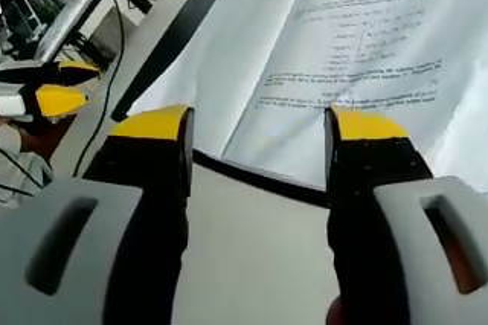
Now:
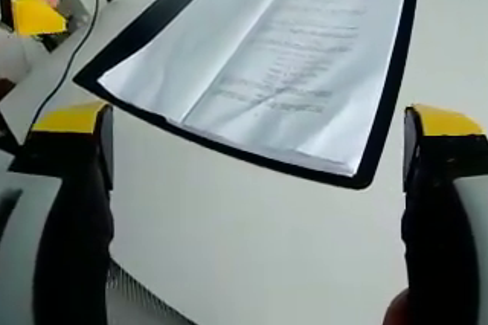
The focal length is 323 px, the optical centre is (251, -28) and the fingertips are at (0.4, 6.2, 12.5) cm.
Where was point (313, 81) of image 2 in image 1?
[404, 49]
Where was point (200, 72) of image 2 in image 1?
[239, 75]
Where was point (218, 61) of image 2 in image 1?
[261, 54]
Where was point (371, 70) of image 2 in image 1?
out of view
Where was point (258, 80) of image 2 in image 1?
[320, 69]
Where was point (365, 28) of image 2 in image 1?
out of view
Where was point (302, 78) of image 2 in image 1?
[386, 48]
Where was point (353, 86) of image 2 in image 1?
[472, 39]
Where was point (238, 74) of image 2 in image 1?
[289, 66]
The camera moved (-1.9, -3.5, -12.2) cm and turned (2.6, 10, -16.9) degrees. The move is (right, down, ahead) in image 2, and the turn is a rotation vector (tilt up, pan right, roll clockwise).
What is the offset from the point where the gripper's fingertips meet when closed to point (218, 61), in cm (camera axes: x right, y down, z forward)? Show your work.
In image 1: (261, 54)
Lens distortion: small
With the camera's turn undone = (261, 54) rotated by (-2.6, -10, 16.9) degrees = (178, 62)
Parallax in x = 178 - 218 = -40 px
Pixels from centre = 178 - 251 = -73 px
Depth = (focal length × move right - pixels from centre × move ahead) / parallax = (323 × (-1.9) - (-73) × (-12.2)) / (-40) = (-613.7 - 890.6) / (-40) = -1504.3 / (-40) = 37.6 cm
Right of the camera ≈ -3.9 cm
Down from the camera ≈ 10.7 cm
From the fingertips = (right, down, depth) - fingertips = (-3.9, 10.7, 37.6) - (0.4, 6.2, 12.5) = (-4.3, 4.5, 25.1) cm
Between the fingers? no
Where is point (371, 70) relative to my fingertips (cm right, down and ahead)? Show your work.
In image 1: out of view, so can't triangulate
Depth ≈ 28.4 cm
Right of the camera ≈ 11.5 cm
Down from the camera ≈ 9.5 cm
From the fingertips = (right, down, depth) - fingertips = (11.5, 9.5, 28.4) - (0.4, 6.2, 12.5) = (11.1, 3.3, 15.9) cm
Between the fingers? no
